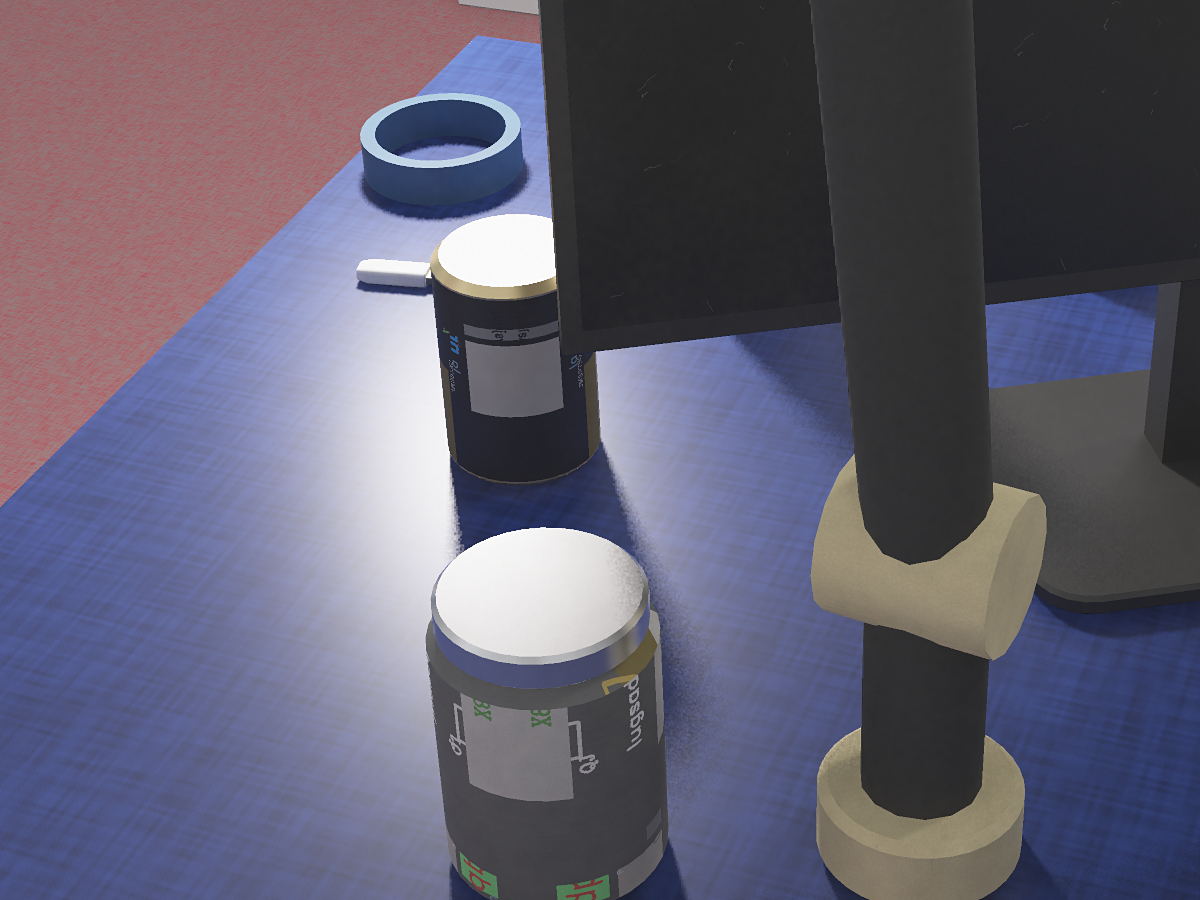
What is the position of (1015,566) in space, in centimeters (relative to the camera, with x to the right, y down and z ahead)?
(14.5, 4.1, 84.6)

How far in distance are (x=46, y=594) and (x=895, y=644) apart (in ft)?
1.403

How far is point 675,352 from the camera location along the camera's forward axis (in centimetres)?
124.3

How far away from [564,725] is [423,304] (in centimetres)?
47.2

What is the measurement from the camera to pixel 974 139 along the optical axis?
0.724 meters

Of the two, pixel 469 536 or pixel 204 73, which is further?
pixel 204 73

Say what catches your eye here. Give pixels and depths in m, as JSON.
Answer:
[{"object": "jar", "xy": [549, 716], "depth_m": 0.860}]

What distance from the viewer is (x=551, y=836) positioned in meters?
0.892

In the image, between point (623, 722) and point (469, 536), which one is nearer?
point (623, 722)

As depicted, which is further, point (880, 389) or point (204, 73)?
point (204, 73)

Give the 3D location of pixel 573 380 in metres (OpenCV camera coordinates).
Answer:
(-0.012, -0.032, 1.128)

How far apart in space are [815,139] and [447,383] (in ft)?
0.777

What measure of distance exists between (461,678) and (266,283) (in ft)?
1.639

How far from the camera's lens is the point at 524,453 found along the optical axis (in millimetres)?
1138

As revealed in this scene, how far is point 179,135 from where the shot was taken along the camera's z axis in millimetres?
2885

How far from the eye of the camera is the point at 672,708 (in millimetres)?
1017

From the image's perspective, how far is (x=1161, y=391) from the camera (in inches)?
43.92

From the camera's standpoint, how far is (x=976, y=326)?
2.524ft
